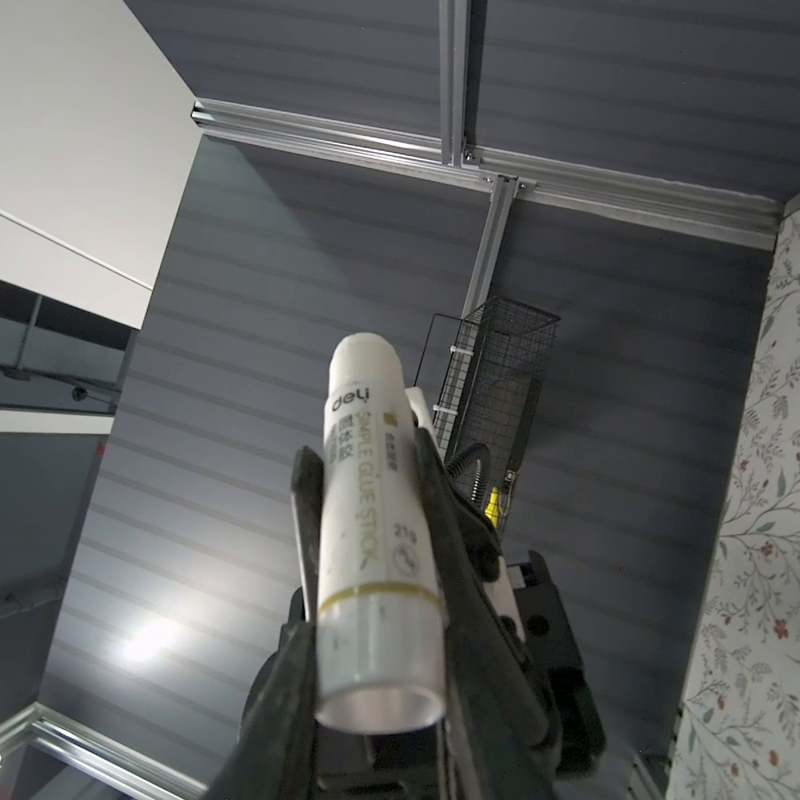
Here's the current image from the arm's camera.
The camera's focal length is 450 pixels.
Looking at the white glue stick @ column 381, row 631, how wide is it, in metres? roughly 0.02 metres
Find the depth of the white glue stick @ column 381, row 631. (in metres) About 0.08 metres from the camera.
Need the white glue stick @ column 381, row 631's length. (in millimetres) Best guess, 89 millimetres.
